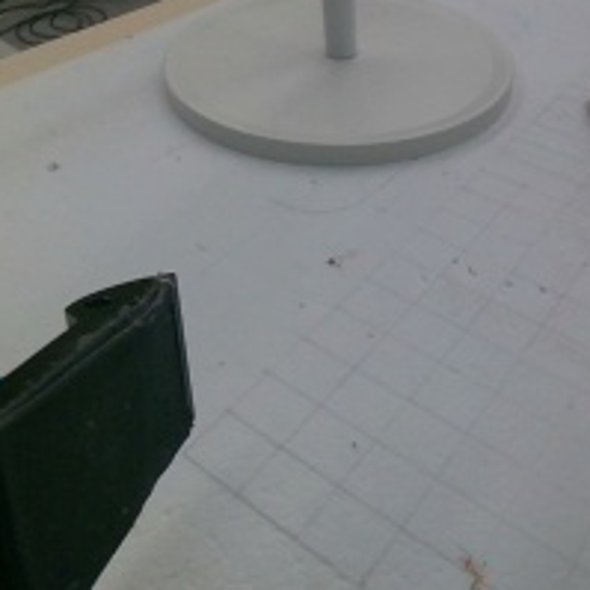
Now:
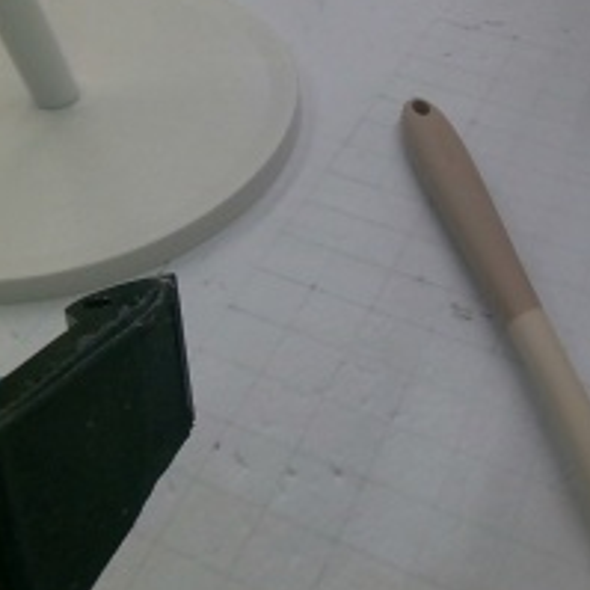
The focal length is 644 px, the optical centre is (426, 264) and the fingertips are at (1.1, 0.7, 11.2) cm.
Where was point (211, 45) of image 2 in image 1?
[449, 36]
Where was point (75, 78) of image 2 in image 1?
[357, 43]
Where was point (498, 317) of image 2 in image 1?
out of view
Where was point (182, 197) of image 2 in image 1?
[430, 117]
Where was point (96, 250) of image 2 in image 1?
[370, 137]
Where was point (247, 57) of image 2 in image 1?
[475, 46]
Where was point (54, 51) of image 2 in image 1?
[351, 18]
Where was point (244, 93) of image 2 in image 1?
[474, 66]
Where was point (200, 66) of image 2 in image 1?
[441, 47]
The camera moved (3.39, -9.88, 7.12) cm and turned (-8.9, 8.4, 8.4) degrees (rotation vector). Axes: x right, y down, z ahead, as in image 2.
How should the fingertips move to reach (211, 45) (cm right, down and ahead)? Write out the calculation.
Match in image 1: (449, 36)
Lens distortion: small
With the camera's turn undone = (449, 36) rotated by (8.9, -8.4, -8.4) degrees = (308, -81)
Shift in y = -81 - 45 = -126 px
Pixels from centre = -81 - 264 = -345 px
Depth = (focal length × move down - pixels from centre × move ahead) / shift = (644 × (-9.88) - (-345) × 7.12) / (-126) = (-6362.72 - (-2456.4)) / (-126) = -3906.32 / (-126) = 31.0 cm
Right of the camera = (x - centre x) × depth / focal length = (211 - 426) × 31.0 / 644 = -10.3 cm
Down from the camera = (y - centre y) × depth / focal length = (45 - 264) × 31.0 / 644 = -10.5 cm
Offset = (right, down, depth) - fingertips = (-10.3, -10.5, 31.0) - (1.1, 0.7, 11.2) = (-11.4, -11.2, 19.8) cm
Between the fingers? no
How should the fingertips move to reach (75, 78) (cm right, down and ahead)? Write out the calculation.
Match in image 1: (357, 43)
Lens distortion: small
With the camera's turn undone = (357, 43) rotated by (8.9, -8.4, -8.4) degrees = (208, -64)
Shift in y = -64 - 78 = -142 px
Pixels from centre = -64 - 264 = -328 px
Depth = (focal length × move down - pixels from centre × move ahead) / shift = (644 × (-9.88) - (-328) × 7.12) / (-142) = (-6362.72 - (-2335.36)) / (-142) = -4027.36 / (-142) = 28.4 cm
Right of the camera ≈ -15.7 cm
Down from the camera ≈ -8.3 cm
Offset = (right, down, depth) - fingertips = (-15.7, -8.3, 28.4) - (1.1, 0.7, 11.2) = (-16.8, -9.0, 17.2) cm
Between the fingers? no
